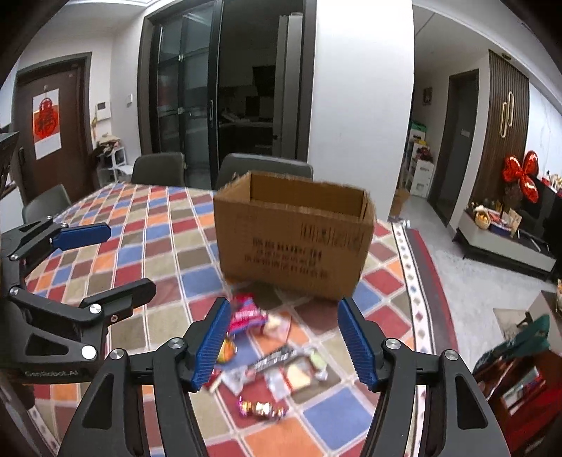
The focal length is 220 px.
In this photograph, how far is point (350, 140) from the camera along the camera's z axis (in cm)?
115.6

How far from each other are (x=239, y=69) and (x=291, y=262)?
1.838 m

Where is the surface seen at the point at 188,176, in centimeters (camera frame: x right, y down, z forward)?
(-87.4, -59.9, 176.6)

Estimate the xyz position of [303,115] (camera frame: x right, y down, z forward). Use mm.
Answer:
(116, -767, 1149)

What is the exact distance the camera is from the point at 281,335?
11.26 inches

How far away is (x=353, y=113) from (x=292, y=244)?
1.142 meters

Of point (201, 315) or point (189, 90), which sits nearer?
point (201, 315)

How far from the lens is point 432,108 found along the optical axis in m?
2.490

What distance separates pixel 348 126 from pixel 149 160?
1.106 meters

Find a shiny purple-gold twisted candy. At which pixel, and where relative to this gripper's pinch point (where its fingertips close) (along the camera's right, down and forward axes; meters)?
(262, 410), offset (-0.026, 0.149, 0.057)

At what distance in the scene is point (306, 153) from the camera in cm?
127.9

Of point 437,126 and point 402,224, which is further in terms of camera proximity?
point 437,126

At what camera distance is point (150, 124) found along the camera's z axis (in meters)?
1.516

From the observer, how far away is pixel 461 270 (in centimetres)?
149.8

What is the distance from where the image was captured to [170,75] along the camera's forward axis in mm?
1229

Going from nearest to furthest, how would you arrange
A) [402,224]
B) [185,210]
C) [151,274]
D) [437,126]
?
[151,274] < [185,210] < [402,224] < [437,126]

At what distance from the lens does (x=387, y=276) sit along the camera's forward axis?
0.397 meters

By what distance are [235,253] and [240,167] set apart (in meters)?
0.519
